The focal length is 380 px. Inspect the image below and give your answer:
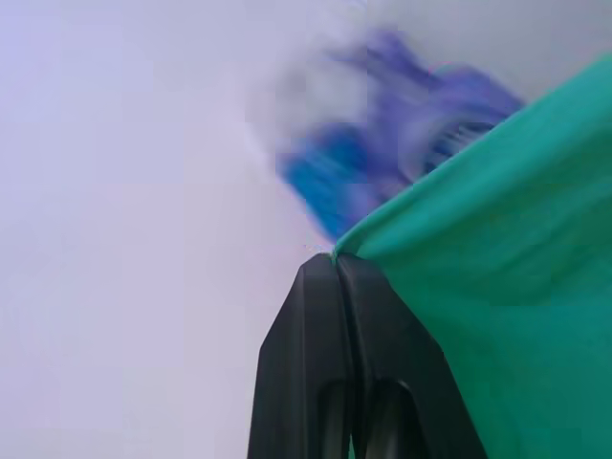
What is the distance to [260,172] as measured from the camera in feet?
1.462

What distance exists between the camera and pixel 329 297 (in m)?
0.072

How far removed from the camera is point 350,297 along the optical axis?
0.242 ft

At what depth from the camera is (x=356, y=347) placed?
0.211ft

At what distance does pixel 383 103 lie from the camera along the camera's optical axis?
423 millimetres

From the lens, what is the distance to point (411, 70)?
0.420 meters

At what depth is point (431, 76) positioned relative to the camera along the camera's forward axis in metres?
0.419

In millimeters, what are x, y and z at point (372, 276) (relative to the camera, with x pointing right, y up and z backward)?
(14, -10, -80)

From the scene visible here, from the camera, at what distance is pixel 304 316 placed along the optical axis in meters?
0.067

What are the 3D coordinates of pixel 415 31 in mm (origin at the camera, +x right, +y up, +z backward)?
(125, 229, -430)

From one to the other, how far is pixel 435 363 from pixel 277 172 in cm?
39.5

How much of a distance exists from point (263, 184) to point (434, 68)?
9.41 inches

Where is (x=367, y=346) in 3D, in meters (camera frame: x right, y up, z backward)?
(0.010, -0.019, -0.062)

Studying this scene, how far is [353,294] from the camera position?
7.4 cm
